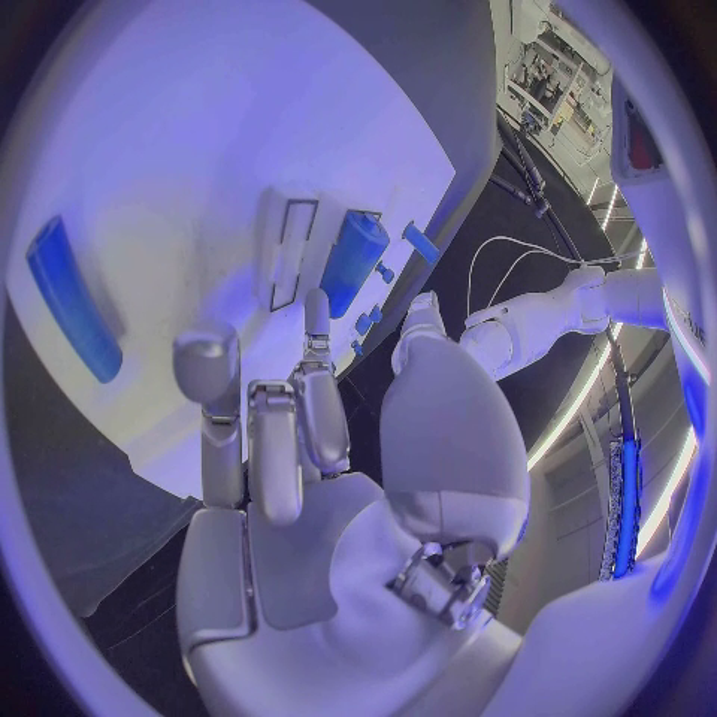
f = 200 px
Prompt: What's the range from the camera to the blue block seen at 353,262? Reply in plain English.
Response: The blue block seen at 353,262 sits about 114 millimetres away.

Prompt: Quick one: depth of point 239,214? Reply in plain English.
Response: About 68 millimetres from the camera.

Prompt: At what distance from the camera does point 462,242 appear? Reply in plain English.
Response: Close to 596 millimetres.

